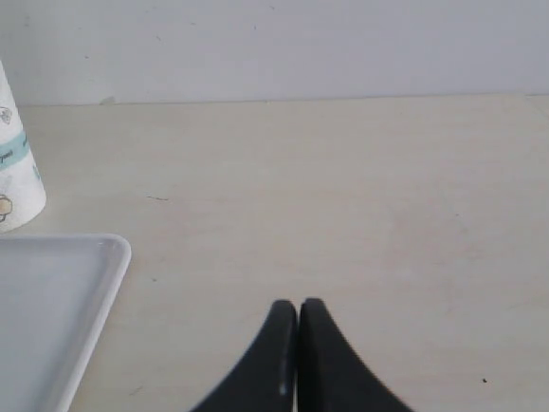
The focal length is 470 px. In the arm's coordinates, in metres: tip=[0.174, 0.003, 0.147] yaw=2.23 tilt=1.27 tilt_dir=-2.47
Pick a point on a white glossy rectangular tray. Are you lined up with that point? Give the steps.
White glossy rectangular tray: at (60, 280)
Spot straight below the gripper: below the picture
Offset right in the picture ~ -0.187 m
Offset up in the picture ~ 0.179 m
Picture right, in the arm's axes = (cos(yaw), sin(yaw)) = (cos(2.23), sin(2.23)) = (-0.612, 0.790)
Picture up, in the arm's axes = (-sin(yaw), cos(yaw)) = (-0.790, -0.612)
Move = offset right * picture right + offset up * picture up = -0.187 * (-0.612, 0.790) + 0.179 * (-0.790, -0.612) = (-0.027, -0.257) m
Target = tip + move = (0.174, 0.003) + (-0.027, -0.257) = (0.147, -0.254) m
Distance to move = sqrt((-0.027)**2 + (-0.257)**2) = 0.258 m
Lined up (within 0.02 m)? 0.258 >= 0.02, so no
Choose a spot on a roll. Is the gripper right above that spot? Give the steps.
Roll: at (22, 190)
Spot straight below the gripper: below the picture
Offset right in the picture ~ -0.247 m
Offset up in the picture ~ 0.265 m
Picture right, in the arm's axes = (cos(yaw), sin(yaw)) = (cos(2.23), sin(2.23)) = (-0.612, 0.790)
Picture up, in the arm's axes = (-sin(yaw), cos(yaw)) = (-0.790, -0.612)
Move = offset right * picture right + offset up * picture up = -0.247 * (-0.612, 0.790) + 0.265 * (-0.790, -0.612) = (-0.058, -0.357) m
Target = tip + move = (0.174, 0.003) + (-0.058, -0.357) = (0.116, -0.354) m
Distance to move = sqrt((-0.058)**2 + (-0.357)**2) = 0.362 m
Lined up (within 0.02 m)? 0.362 >= 0.02, so no
